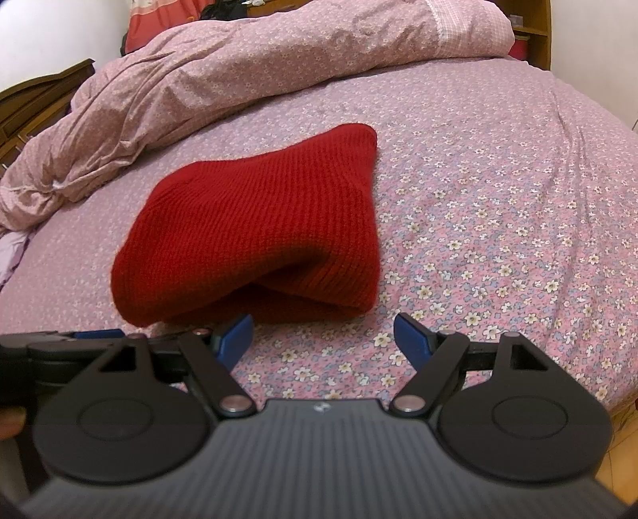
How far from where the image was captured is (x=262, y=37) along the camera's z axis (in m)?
0.522

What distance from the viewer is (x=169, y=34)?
792 mm

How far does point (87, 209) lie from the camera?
55.6 centimetres

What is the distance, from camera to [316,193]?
8.58 inches

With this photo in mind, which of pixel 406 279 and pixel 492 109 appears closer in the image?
pixel 406 279

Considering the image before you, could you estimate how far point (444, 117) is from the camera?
0.391m

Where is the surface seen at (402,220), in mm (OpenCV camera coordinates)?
(76, -24, 274)

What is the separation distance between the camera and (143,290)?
192mm

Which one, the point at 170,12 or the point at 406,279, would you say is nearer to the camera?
the point at 406,279

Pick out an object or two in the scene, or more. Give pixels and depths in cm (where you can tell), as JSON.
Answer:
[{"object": "wooden shelf", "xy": [530, 31], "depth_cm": 116.0}, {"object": "wooden headboard", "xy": [36, 104]}, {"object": "crumpled pink flowered duvet", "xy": [239, 76], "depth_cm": 54.1}]

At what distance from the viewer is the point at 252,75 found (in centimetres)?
54.6

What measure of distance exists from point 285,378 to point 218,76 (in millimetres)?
601

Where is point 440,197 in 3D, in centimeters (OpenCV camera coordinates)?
(11.9, -4.9, 28.2)

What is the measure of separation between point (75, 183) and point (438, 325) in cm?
85.7

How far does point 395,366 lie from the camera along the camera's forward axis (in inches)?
7.41

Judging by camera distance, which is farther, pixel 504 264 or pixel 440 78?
pixel 440 78

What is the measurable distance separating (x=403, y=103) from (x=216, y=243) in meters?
0.413

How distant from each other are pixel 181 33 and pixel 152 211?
1020 mm
